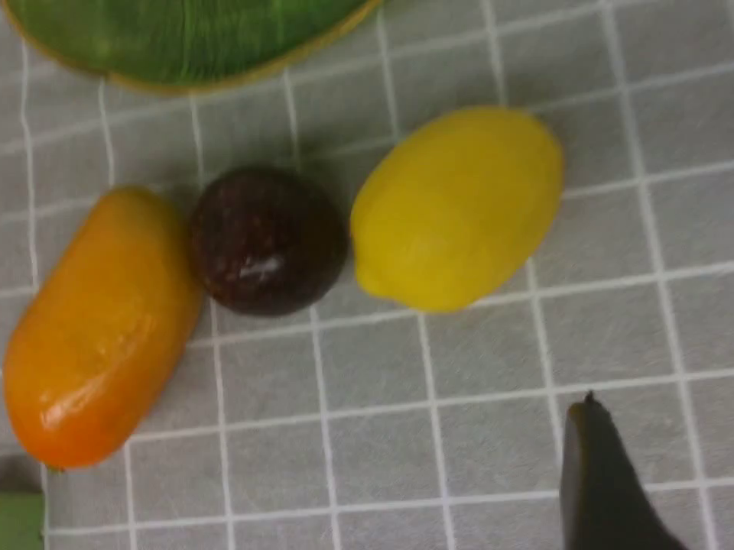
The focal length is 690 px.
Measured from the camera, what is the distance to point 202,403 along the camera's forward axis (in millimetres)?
315

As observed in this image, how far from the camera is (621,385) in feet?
0.854

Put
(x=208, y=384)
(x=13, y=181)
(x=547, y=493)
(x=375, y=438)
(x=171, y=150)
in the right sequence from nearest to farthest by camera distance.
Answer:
(x=547, y=493), (x=375, y=438), (x=208, y=384), (x=171, y=150), (x=13, y=181)

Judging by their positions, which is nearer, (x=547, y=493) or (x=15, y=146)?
(x=547, y=493)

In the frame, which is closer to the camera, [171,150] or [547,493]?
[547,493]

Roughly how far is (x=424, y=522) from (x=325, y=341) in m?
0.085

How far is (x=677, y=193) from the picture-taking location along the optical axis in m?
0.264

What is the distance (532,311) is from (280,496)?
0.132 m

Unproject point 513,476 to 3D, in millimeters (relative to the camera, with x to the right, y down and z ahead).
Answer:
(57, 79, 268)

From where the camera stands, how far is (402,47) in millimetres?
310

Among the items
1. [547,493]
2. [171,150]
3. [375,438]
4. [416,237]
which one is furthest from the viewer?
[171,150]

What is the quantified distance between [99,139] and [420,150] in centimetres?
18.8

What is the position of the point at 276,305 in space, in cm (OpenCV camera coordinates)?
(-3.5, 1.2, 26.9)

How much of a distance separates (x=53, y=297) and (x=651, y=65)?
0.255 metres

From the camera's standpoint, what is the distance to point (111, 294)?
0.277 metres

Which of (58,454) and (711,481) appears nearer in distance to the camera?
(711,481)

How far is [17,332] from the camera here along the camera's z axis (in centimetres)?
28.6

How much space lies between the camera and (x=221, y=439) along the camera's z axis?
1.018 ft

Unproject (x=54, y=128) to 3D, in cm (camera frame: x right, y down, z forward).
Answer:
(-15.7, -7.4, 36.3)

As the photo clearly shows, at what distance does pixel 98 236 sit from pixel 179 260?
0.033 meters

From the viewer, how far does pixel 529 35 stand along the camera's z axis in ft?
0.961

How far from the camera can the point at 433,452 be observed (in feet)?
0.918

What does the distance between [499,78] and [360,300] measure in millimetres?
112
